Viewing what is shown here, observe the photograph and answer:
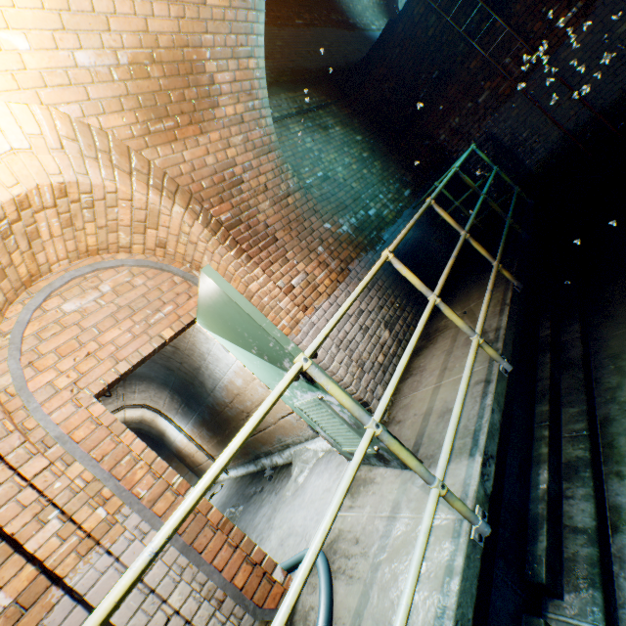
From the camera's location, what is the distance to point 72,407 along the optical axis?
2309 mm

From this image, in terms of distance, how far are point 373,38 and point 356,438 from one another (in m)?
13.2

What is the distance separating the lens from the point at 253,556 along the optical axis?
2359 millimetres

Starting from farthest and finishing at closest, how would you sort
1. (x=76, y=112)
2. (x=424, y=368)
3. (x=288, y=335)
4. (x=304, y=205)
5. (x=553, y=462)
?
(x=304, y=205), (x=424, y=368), (x=288, y=335), (x=553, y=462), (x=76, y=112)

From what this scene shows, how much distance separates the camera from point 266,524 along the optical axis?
371cm

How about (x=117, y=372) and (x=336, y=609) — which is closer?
(x=336, y=609)

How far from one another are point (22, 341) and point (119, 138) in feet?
5.65

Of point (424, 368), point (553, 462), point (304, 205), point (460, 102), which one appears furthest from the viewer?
point (460, 102)

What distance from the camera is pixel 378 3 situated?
12.5 m

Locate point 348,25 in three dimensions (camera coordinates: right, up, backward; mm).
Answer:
(1128, 9072, -9891)

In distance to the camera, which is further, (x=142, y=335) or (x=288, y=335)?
(x=288, y=335)

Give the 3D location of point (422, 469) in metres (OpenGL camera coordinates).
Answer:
(0.56, -0.81, -1.62)

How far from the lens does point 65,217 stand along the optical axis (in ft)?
7.73

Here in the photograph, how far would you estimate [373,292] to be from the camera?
170 inches

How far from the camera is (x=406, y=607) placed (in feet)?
4.18

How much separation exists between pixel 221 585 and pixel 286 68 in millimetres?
8114

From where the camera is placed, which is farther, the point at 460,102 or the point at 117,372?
the point at 460,102

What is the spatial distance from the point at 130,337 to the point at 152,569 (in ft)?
5.53

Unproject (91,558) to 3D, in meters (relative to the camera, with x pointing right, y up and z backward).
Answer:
(-1.30, -1.44, -1.83)

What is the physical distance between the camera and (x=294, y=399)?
2883 millimetres

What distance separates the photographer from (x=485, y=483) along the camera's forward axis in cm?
182

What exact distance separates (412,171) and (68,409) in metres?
7.16

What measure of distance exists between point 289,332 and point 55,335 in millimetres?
1934
